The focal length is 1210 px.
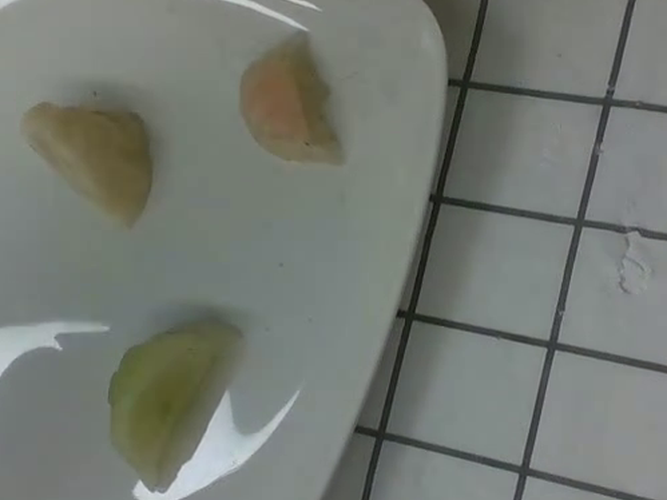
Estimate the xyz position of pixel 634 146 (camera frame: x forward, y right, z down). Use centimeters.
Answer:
(38.2, 9.4, -3.2)

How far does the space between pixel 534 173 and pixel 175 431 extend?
0.145m

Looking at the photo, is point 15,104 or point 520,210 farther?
point 15,104

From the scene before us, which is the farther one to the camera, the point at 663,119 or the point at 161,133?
the point at 161,133

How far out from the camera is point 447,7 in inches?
16.32

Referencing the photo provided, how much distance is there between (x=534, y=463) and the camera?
37.1 cm

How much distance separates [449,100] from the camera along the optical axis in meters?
0.406

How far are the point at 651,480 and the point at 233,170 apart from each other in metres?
0.174

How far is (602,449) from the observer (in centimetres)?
36.4

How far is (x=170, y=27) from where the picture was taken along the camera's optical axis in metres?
0.445

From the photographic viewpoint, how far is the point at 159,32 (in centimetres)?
44.6

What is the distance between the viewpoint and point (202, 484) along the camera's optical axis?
0.401m

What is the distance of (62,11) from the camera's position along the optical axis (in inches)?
18.23

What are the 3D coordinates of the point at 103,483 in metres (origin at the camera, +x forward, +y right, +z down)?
(0.415, -0.079, 0.080)

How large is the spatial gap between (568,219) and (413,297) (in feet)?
0.183

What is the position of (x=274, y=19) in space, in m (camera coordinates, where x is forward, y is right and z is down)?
(0.427, -0.021, -0.081)

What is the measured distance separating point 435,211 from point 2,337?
167 mm

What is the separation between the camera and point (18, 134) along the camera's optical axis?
0.461m

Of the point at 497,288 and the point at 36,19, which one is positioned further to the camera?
the point at 36,19

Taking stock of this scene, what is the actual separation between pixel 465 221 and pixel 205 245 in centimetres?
9.2

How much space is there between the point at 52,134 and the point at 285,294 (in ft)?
0.343
